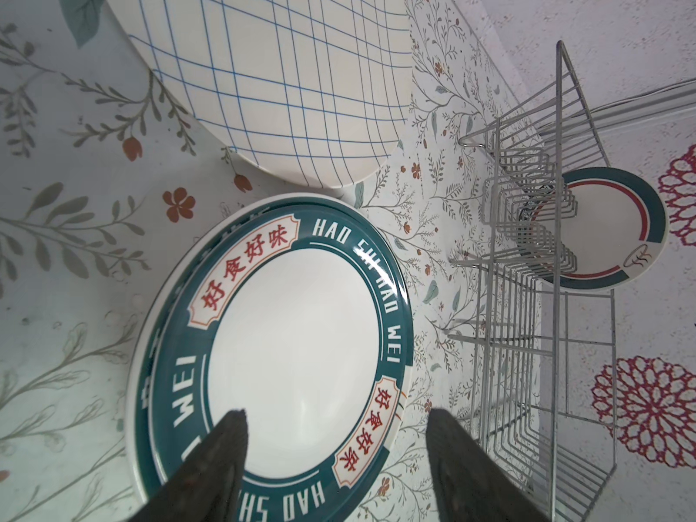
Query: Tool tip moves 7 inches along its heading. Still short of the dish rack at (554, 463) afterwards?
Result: No.
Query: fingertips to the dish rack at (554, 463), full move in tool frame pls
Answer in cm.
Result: 17.3 centimeters to the right / 15.7 centimeters down / 7.8 centimeters forward.
